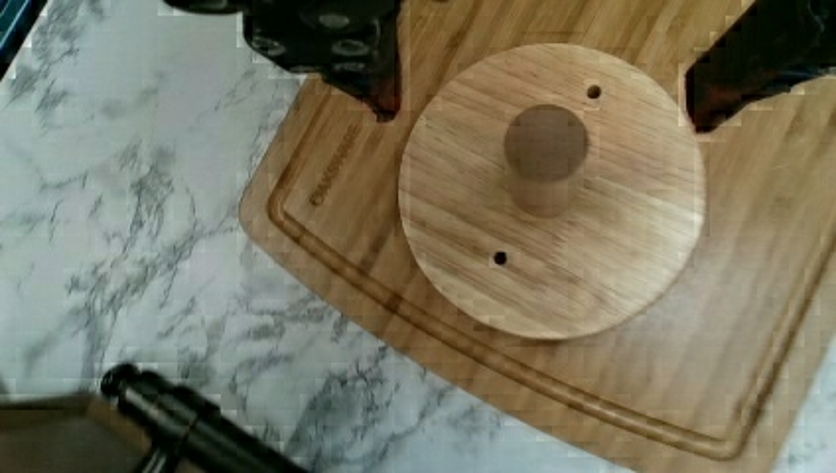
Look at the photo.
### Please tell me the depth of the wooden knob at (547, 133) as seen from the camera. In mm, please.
223 mm

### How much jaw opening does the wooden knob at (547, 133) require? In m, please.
0.027 m

